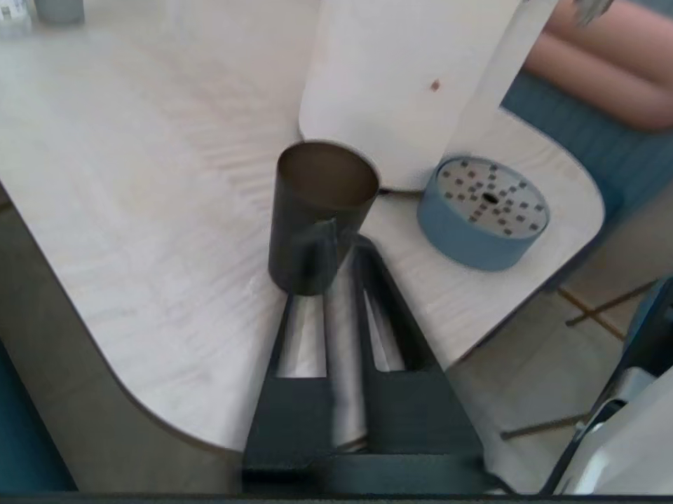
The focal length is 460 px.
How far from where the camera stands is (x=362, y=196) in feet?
1.20

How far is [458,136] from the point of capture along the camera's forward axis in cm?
48.1

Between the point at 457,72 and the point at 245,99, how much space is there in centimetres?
31.2

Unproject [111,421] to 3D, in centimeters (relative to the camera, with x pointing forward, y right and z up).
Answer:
(100.1, -52.3, -39.3)

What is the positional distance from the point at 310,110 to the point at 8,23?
0.45 metres

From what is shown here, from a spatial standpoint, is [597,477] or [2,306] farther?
[2,306]

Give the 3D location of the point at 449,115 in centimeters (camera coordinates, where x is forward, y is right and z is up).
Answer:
(45.0, 10.7, 13.2)

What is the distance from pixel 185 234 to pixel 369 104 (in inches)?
8.69

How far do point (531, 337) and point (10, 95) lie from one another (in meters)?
1.40

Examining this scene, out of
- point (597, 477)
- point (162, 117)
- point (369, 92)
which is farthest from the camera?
point (162, 117)

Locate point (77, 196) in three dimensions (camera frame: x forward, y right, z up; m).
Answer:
(0.431, -0.259, 0.056)

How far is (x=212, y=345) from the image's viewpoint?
357mm

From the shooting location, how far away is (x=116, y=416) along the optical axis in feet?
3.31

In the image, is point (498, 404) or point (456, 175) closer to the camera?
point (456, 175)

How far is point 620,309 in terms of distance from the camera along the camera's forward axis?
1.46 meters

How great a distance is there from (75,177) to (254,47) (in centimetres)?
41.0

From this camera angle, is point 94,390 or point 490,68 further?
point 94,390

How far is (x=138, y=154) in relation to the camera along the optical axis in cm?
49.4

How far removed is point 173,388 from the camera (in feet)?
1.06

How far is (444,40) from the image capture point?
1.305 feet

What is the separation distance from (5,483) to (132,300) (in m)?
0.37

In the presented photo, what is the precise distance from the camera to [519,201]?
0.49 meters

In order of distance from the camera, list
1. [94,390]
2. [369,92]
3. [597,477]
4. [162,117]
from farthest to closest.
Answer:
[94,390]
[162,117]
[369,92]
[597,477]
